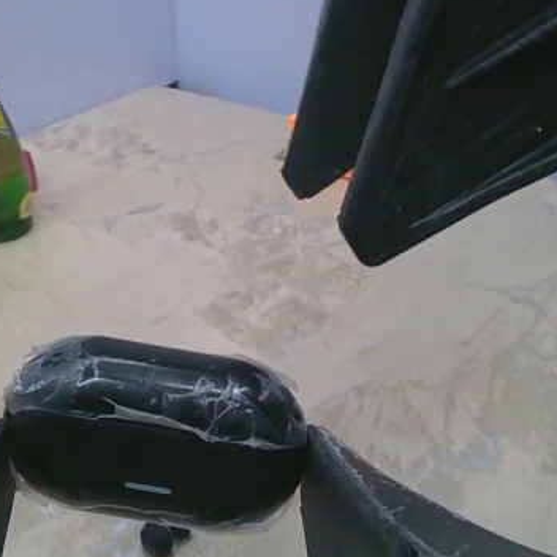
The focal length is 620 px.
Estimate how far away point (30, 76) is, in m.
0.730
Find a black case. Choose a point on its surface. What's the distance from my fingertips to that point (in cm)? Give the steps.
Where the fingertips would meet: at (156, 449), depth ~ 14.8 cm
Black case: at (157, 445), depth ~ 12.5 cm
Ahead = object depth - fingertip depth = 12.5 - 14.8 = -2.3 cm
Right of the fingertips ~ 0.1 cm
Down from the fingertips ~ -0.4 cm
Total distance = sqrt(ahead**2 + right**2 + down**2) = sqrt((-2.3)**2 + 0.1**2 + (-0.4)**2) = 2.3 cm
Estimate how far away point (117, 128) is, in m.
0.764
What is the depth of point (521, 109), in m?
0.113
